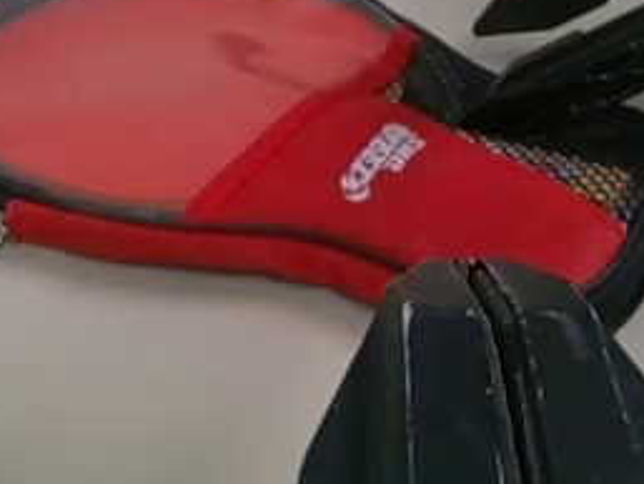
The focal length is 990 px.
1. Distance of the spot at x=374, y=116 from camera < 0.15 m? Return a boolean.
False
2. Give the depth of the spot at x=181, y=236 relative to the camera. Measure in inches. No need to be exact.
It's 12 in away.
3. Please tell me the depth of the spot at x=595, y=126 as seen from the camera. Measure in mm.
Looks like 325 mm.
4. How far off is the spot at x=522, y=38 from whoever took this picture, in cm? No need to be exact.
Roughly 39 cm from the viewpoint.
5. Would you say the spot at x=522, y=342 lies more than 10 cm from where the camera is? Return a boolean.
False
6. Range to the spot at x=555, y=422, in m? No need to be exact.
Its depth is about 0.07 m.
